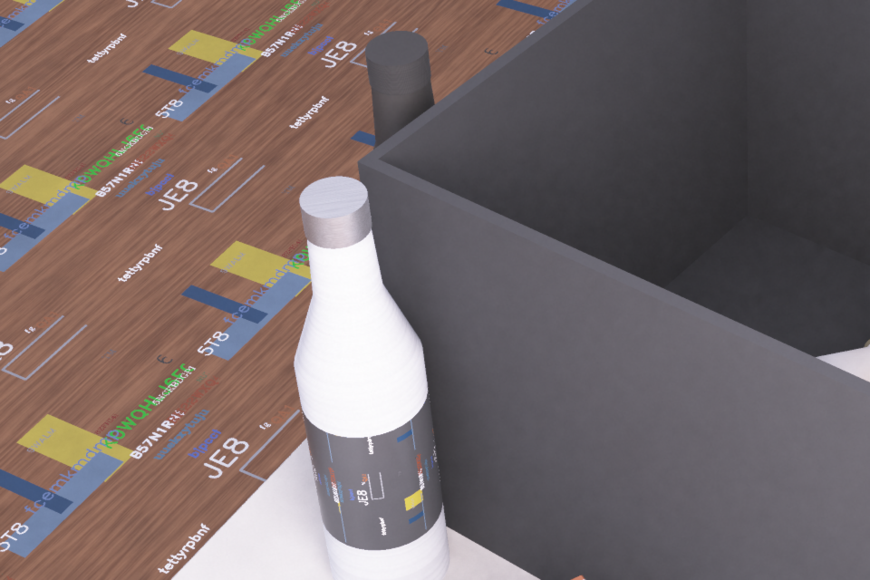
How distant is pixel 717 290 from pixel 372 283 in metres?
0.319

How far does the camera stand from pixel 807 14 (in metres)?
1.171

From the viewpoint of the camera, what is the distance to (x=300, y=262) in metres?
2.516

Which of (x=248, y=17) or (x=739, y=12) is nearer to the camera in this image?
(x=739, y=12)

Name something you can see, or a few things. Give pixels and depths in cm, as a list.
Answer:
- bottle [365, 402]: 99.8 cm

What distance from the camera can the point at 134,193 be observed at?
2649 millimetres

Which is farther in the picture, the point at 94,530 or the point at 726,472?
the point at 94,530

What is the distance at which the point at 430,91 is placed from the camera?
105.7 cm

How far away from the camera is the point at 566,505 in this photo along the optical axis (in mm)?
1035

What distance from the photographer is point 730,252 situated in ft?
4.148

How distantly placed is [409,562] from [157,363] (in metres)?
1.367

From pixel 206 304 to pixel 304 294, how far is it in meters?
0.111

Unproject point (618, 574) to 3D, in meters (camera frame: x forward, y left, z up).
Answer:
(1.037, -0.086, -0.134)

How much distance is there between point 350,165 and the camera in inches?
104.38

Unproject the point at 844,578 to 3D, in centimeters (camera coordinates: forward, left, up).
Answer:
(92.1, -17.1, -12.1)

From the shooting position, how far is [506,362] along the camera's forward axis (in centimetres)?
100.4

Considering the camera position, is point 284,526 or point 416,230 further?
point 284,526

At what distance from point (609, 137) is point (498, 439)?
18.8 cm
